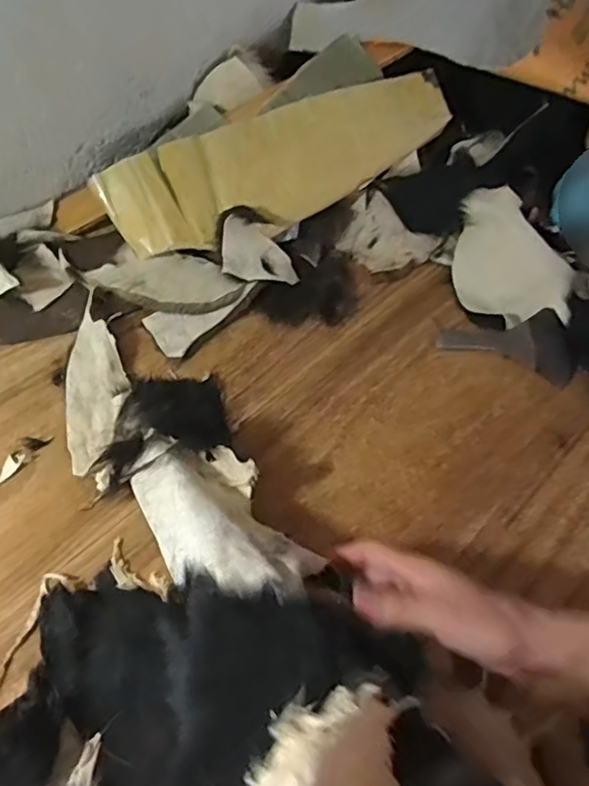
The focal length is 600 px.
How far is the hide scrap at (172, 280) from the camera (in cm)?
66.7
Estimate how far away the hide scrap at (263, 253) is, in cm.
66.2
